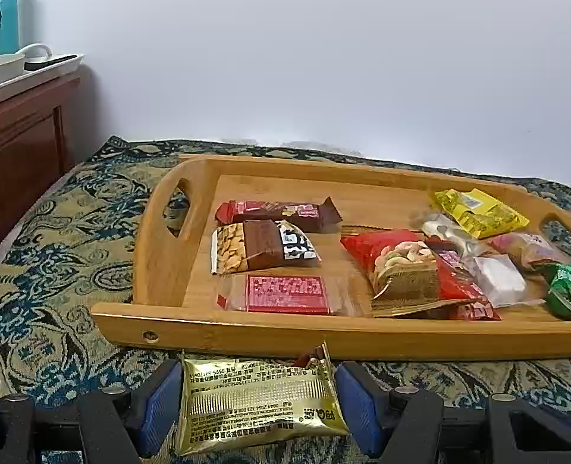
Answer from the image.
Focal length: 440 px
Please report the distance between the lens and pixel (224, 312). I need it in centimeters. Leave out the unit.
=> 22.0
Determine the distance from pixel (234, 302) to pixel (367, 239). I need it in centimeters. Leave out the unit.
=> 9.5
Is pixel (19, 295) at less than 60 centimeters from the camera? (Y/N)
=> Y
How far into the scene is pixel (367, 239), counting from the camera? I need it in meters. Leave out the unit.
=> 0.281
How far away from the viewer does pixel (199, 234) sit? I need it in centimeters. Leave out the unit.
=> 32.1
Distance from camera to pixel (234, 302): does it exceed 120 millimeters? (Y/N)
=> Y
